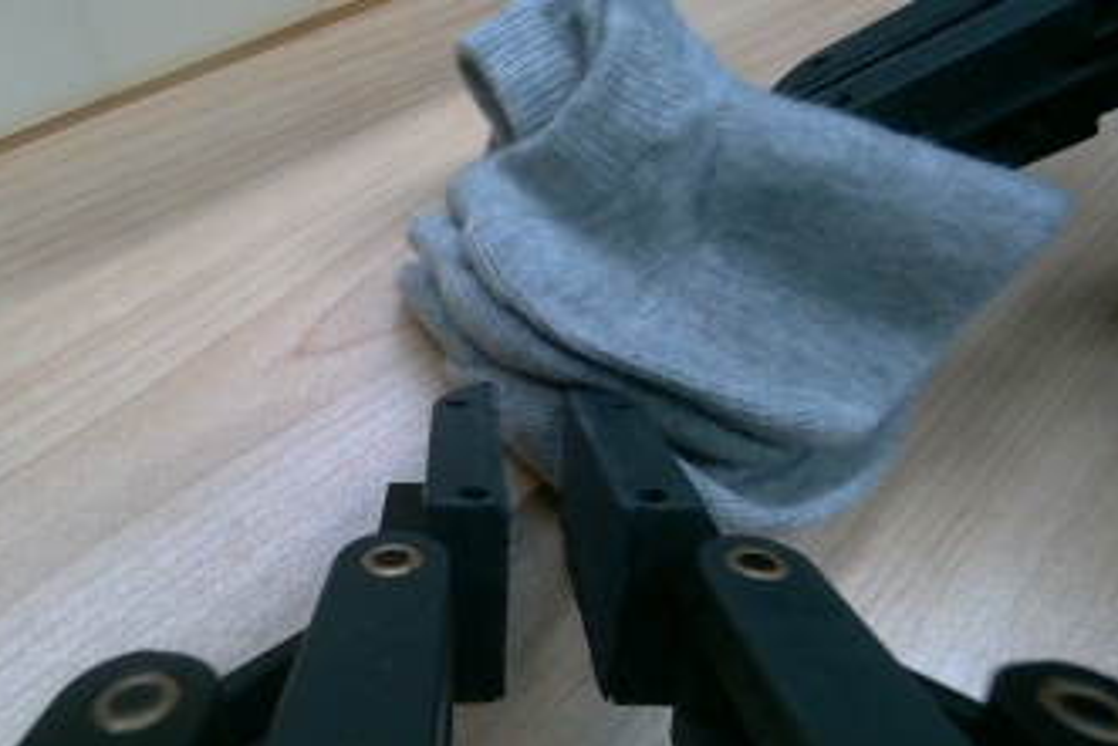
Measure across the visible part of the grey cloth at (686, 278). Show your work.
True span ≈ 6.6 cm
Endpoints: (463, 169), (915, 391)
Span in the image = √((915 − 463)² + (391 − 169)²) = 504 px
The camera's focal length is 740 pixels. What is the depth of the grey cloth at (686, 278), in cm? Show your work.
Depth = focal length × true span ÷ span in the image = 740 × 6.6 ÷ 504 = 9.7 cm
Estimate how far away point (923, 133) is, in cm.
10.7
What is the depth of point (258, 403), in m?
0.124
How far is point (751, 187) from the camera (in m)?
0.094
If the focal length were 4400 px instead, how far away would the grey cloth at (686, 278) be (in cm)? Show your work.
Depth = focal length × true span ÷ span in the image = 4400 × 6.6 ÷ 504 = 57.6 cm
